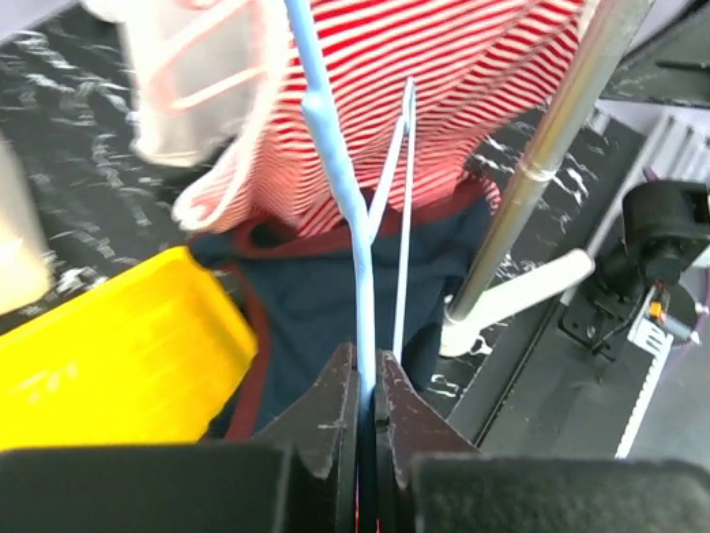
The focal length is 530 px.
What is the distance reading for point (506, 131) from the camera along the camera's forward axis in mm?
706

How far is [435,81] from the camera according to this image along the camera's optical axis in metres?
0.331

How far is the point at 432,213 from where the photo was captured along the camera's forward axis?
514 mm

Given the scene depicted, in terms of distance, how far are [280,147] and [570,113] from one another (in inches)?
6.37

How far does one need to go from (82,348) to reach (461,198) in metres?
0.399

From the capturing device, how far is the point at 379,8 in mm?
255

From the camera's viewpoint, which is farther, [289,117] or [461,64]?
[461,64]

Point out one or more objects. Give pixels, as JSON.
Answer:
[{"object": "hanger", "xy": [348, 199]}]

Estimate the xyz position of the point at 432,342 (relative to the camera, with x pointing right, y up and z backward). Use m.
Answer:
(0.070, -0.069, -0.476)

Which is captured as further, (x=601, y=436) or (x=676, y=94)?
(x=601, y=436)

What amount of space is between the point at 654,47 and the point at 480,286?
216mm

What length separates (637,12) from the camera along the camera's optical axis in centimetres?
23.5

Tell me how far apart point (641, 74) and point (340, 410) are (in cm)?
32.8

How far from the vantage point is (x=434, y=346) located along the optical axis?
0.479m

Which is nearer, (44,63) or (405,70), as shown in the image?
(405,70)

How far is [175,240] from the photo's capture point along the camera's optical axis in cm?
57.6

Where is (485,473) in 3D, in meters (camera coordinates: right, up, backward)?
(0.010, -0.016, -0.040)

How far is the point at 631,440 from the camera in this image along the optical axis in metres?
0.514
